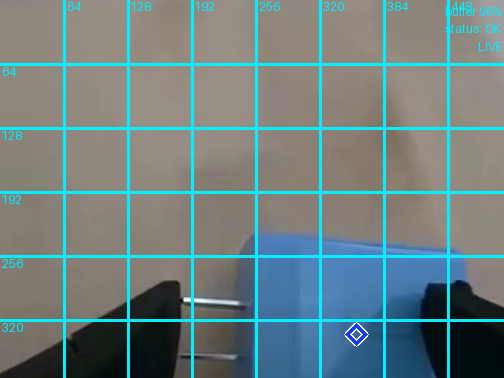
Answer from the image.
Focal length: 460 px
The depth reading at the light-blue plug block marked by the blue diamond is 104 millimetres.
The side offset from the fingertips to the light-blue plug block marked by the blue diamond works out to 12 millimetres to the right.
